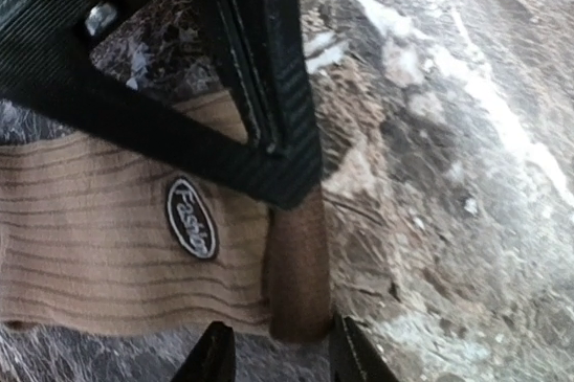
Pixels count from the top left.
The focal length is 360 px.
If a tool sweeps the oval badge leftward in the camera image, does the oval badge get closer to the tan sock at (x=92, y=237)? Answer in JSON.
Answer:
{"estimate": "yes"}
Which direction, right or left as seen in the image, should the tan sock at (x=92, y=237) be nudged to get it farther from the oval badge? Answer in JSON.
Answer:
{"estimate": "left"}
